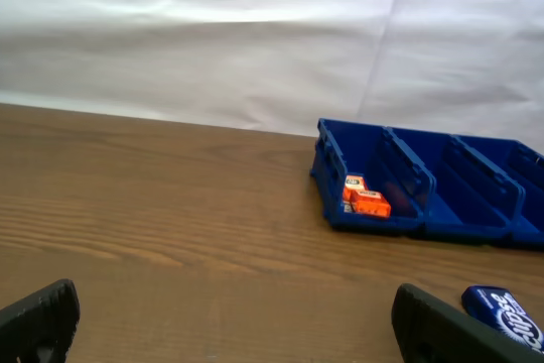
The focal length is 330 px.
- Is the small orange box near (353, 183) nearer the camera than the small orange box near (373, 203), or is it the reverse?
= small orange box near (373, 203)
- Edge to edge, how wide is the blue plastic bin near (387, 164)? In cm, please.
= 16.1
